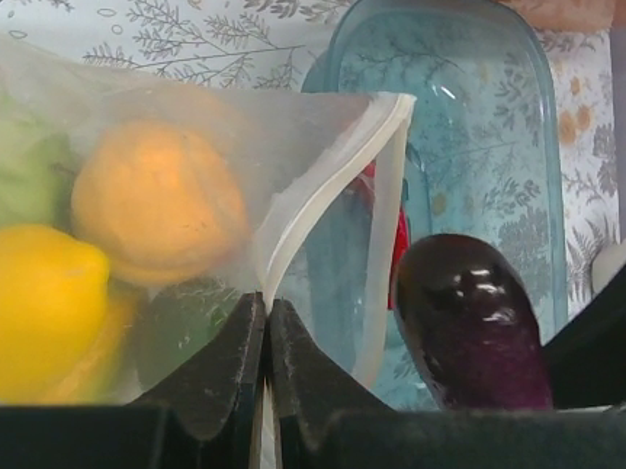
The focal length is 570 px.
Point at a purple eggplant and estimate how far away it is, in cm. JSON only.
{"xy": [465, 318], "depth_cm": 18.3}
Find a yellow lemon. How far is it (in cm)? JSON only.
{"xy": [3, 318], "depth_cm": 20.5}
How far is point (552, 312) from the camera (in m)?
0.62
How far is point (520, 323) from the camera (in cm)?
18.8
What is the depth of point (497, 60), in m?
0.56
